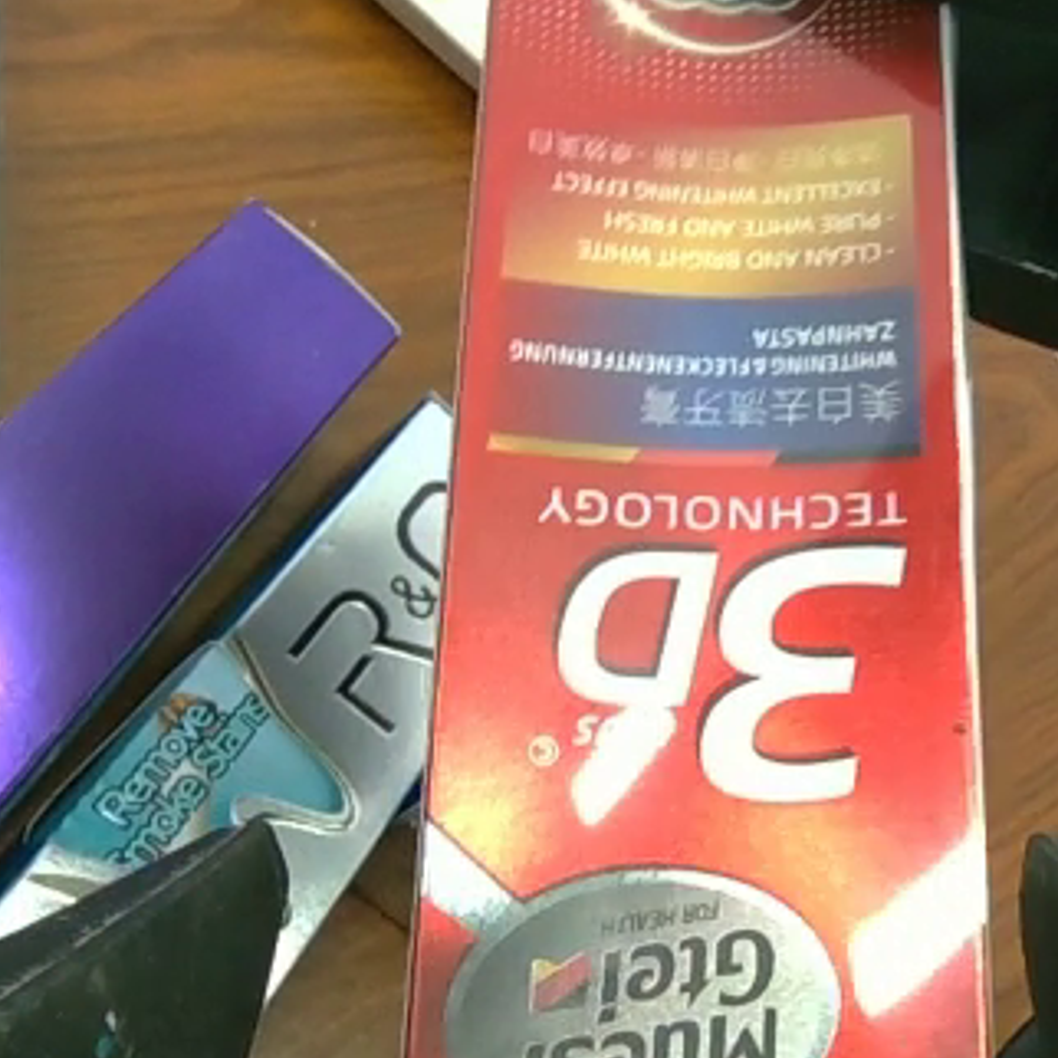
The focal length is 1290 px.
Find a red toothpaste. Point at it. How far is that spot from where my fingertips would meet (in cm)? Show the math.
Where the fingertips would meet: pixel (646, 876), depth ~ 14.8 cm
Red toothpaste: pixel (701, 947), depth ~ 12.2 cm
Ahead = object depth - fingertip depth = 12.2 - 14.8 = -2.6 cm
Right of the fingertips ~ 0.7 cm
Down from the fingertips ~ 0.2 cm
Straight-line distance = sqrt(ahead**2 + right**2 + down**2) = sqrt((-2.6)**2 + 0.7**2 + 0.2**2) = 2.7 cm
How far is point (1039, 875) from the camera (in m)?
0.139
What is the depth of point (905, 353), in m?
0.141
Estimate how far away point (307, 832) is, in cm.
23.7
